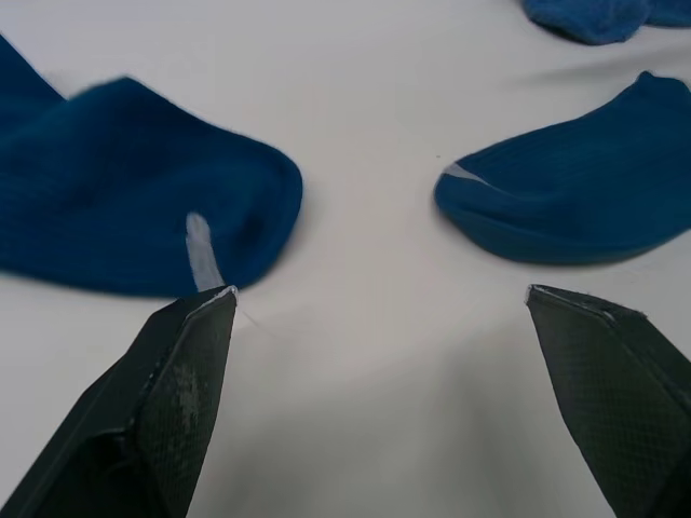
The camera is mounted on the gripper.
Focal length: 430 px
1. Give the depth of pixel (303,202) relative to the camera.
16.9 centimeters
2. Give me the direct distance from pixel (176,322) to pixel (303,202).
10.3 centimeters
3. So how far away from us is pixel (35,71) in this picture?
17.7 centimeters
